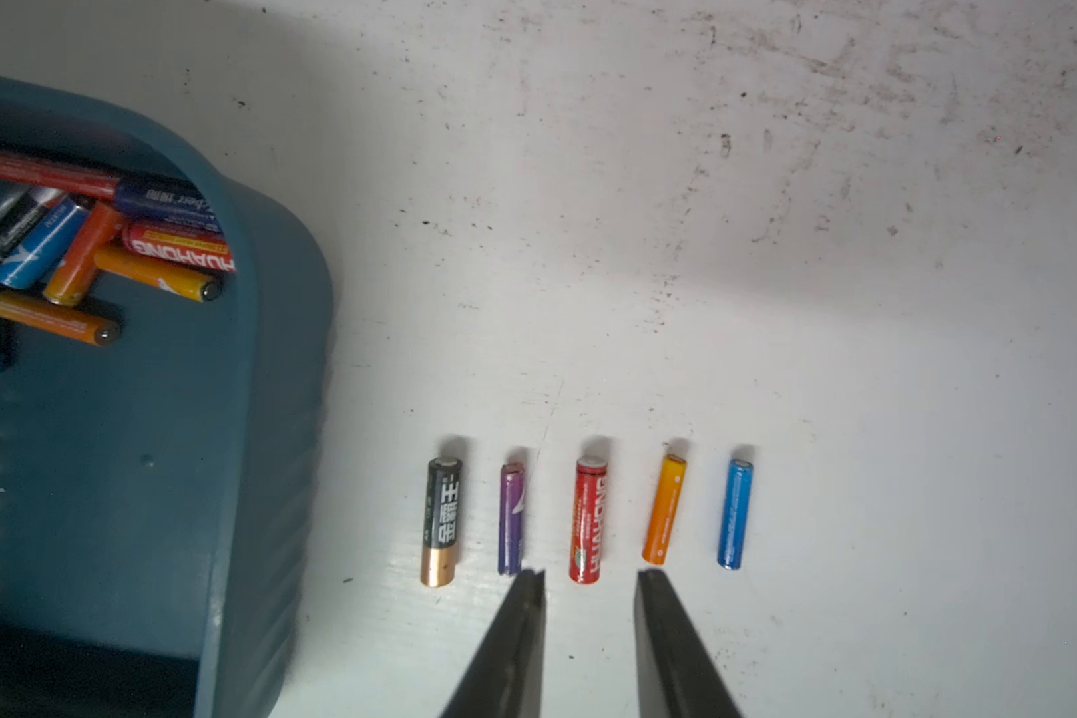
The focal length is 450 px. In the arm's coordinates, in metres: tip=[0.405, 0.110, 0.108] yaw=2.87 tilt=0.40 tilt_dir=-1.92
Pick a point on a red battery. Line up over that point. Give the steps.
Red battery: pixel (589, 482)
Going straight down, the gripper lands at: (574, 450)
Gap right in the image: about 0.007 m
Gap up in the image: about -0.009 m
Image right, in the arm's axes = (cos(yaw), sin(yaw)) = (cos(2.87), sin(2.87)) = (-0.963, 0.268)
Image up, in the arm's axes = (-sin(yaw), cos(yaw)) = (-0.268, -0.963)
Move = gap right * image right + gap up * image up = 0.007 * (-0.963, 0.268) + (-0.009) * (-0.268, -0.963) = (-0.004, 0.011) m
Goal = tip + move = (0.405, 0.110) + (-0.004, 0.011) = (0.401, 0.121) m
Distance to move = sqrt((-0.004)^2 + 0.011^2) = 0.012 m
Lined up to begin with (within 0.02 m)? 0.012 < 0.02, so yes
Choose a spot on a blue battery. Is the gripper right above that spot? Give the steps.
Blue battery: pixel (740, 468)
Going straight down, the gripper lands at: (574, 450)
Gap right in the image: about 0.070 m
Gap up in the image: about -0.005 m
Image right, in the arm's axes = (cos(yaw), sin(yaw)) = (cos(2.87), sin(2.87)) = (-0.963, 0.268)
Image up, in the arm's axes = (-sin(yaw), cos(yaw)) = (-0.268, -0.963)
Move = gap right * image right + gap up * image up = 0.070 * (-0.963, 0.268) + (-0.005) * (-0.268, -0.963) = (-0.066, 0.024) m
Goal = tip + move = (0.405, 0.110) + (-0.066, 0.024) = (0.339, 0.134) m
Distance to move = sqrt((-0.066)^2 + 0.024^2) = 0.070 m
Lined up (within 0.02 m)? 0.070 >= 0.02, so no
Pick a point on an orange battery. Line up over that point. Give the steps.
Orange battery: pixel (150, 271)
Going straight down, the gripper lands at: (574, 450)
Gap right in the image: about -0.165 m
Gap up in the image: about 0.069 m
Image right, in the arm's axes = (cos(yaw), sin(yaw)) = (cos(2.87), sin(2.87)) = (-0.963, 0.268)
Image up, in the arm's axes = (-sin(yaw), cos(yaw)) = (-0.268, -0.963)
Move = gap right * image right + gap up * image up = -0.165 * (-0.963, 0.268) + 0.069 * (-0.268, -0.963) = (0.140, -0.111) m
Goal = tip + move = (0.405, 0.110) + (0.140, -0.111) = (0.545, -0.001) m
Distance to move = sqrt(0.140^2 + (-0.111)^2) = 0.179 m
Lined up to begin with (within 0.02 m)? 0.179 >= 0.02, so no
